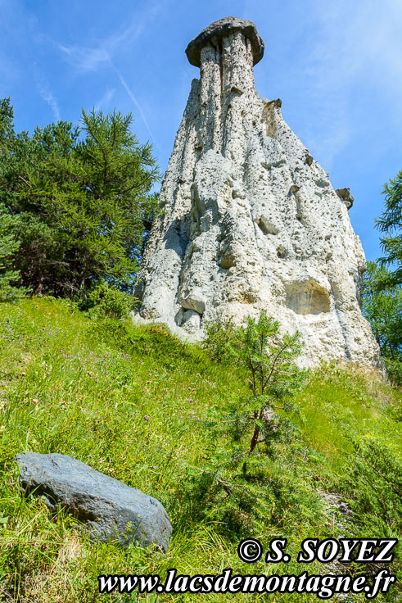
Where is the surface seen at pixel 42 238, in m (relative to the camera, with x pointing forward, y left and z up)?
(12.76, 6.61, 2.62)

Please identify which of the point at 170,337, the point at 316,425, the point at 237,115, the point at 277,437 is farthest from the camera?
the point at 237,115

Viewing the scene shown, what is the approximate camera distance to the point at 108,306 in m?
11.1

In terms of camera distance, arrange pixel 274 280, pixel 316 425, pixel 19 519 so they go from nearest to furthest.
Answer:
pixel 19 519 → pixel 316 425 → pixel 274 280

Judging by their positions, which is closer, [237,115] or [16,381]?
[16,381]

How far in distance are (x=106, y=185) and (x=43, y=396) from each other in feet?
41.5

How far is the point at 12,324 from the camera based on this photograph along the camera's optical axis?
6117 mm

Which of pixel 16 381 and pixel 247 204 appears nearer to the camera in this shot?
pixel 16 381

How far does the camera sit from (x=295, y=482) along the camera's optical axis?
2.87 m

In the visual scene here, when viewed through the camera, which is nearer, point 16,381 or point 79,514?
point 79,514

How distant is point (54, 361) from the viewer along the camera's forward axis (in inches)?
187

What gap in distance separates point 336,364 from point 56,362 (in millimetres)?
9822

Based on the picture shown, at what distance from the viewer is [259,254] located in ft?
41.6

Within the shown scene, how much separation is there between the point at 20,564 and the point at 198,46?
27.0m

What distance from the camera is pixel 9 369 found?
13.9ft

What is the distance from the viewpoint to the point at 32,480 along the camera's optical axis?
2217mm

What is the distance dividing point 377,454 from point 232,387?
14.0ft

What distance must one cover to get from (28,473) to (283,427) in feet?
7.17

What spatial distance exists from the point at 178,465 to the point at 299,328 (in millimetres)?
9301

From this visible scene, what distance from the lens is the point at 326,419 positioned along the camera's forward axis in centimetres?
681

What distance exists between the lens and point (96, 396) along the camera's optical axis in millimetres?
4297

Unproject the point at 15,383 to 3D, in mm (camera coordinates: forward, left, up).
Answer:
(3801, 2306, -1025)

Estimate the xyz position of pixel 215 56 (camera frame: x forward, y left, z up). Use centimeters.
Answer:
(2039, -99, 1639)
